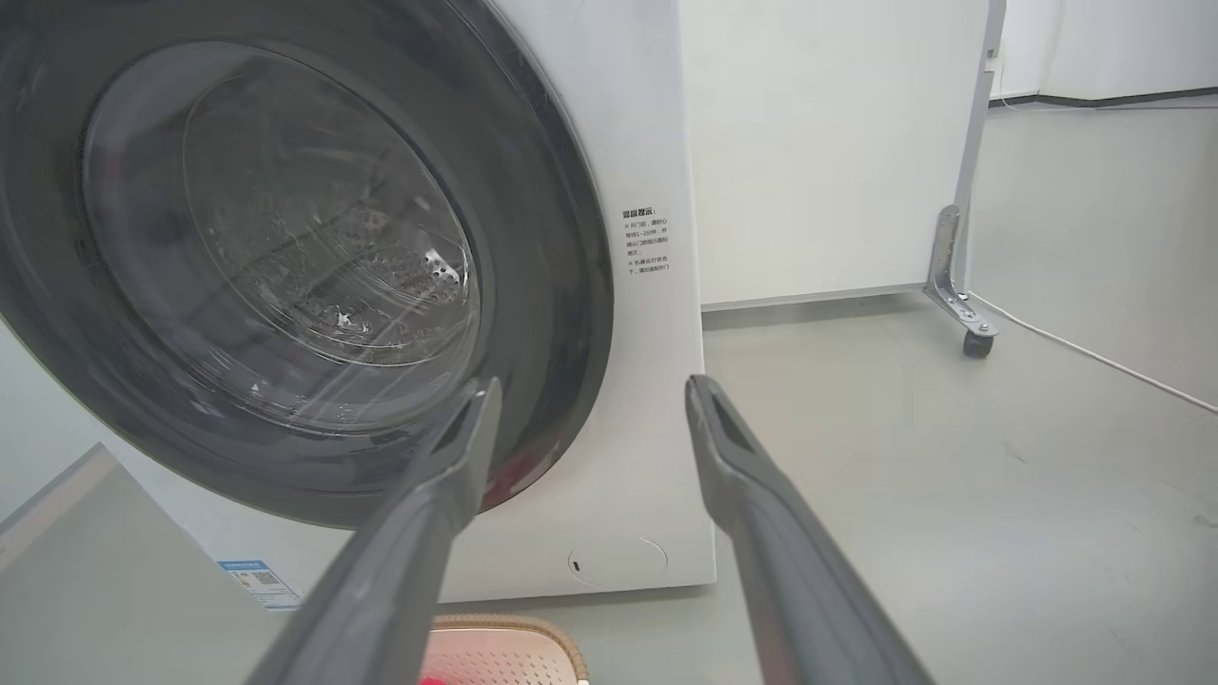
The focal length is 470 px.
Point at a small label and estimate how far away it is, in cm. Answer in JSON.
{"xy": [644, 226], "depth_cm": 33.6}
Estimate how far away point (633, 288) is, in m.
0.359
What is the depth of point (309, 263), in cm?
40.0
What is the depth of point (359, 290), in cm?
41.2
